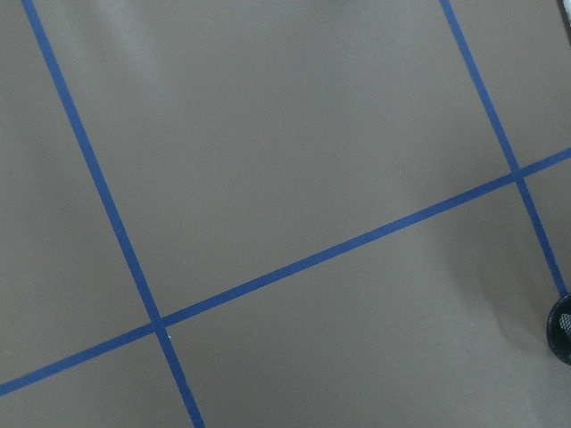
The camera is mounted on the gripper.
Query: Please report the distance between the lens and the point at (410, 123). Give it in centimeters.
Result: about 42.9cm
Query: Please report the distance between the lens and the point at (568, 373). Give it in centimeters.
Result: about 43.8cm
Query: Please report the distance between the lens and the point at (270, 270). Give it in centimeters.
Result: about 41.3cm
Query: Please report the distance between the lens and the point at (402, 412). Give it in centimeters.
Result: about 42.1cm
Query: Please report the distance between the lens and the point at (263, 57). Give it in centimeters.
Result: about 41.7cm
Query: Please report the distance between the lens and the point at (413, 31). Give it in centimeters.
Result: about 43.2cm
